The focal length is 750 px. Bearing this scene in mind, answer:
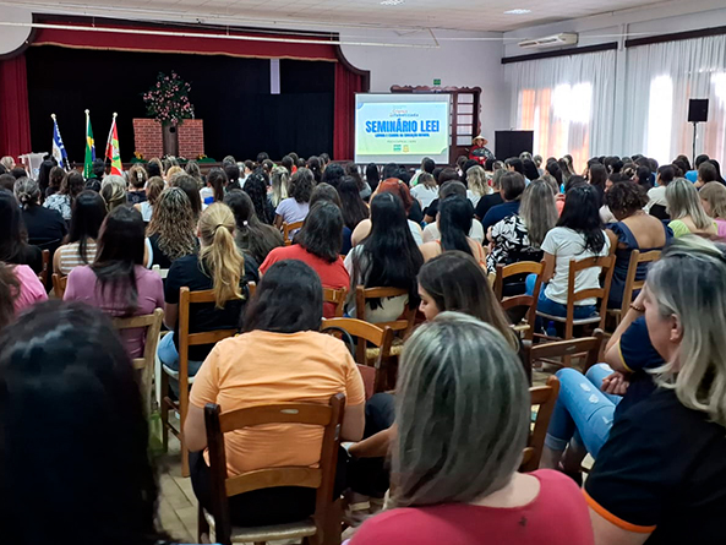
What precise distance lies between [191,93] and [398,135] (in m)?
5.00

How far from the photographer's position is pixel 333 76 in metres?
16.3

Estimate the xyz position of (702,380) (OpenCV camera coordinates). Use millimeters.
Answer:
(678, 216, 1544)

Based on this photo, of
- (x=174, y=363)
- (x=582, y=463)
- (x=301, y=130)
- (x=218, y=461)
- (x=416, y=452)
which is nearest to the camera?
(x=416, y=452)

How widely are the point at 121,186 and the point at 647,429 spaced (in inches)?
189

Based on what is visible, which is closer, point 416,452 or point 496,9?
point 416,452

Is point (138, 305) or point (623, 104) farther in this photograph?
point (623, 104)

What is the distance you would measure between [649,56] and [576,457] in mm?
12747

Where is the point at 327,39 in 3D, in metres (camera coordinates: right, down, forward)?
(-0.75, -4.85, 15.58)

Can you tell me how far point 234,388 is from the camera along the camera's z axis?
209 cm

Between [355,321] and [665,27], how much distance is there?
1273 centimetres

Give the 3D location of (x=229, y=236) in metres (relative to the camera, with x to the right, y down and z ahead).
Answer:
(-0.59, -0.16, 3.29)

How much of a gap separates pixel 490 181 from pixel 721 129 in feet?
18.9

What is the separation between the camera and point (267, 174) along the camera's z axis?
30.7ft

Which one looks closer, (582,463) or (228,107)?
(582,463)

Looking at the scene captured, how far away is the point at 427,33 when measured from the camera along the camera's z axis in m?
16.5

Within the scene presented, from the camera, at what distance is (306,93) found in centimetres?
1675

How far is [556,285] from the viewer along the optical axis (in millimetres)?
4554

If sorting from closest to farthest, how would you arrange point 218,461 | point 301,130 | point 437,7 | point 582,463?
point 218,461
point 582,463
point 437,7
point 301,130

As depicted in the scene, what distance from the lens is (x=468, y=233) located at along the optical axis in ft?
13.7

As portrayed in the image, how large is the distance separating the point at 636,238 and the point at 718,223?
0.69 m

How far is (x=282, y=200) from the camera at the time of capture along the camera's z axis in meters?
7.17

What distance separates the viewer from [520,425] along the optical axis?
125 cm
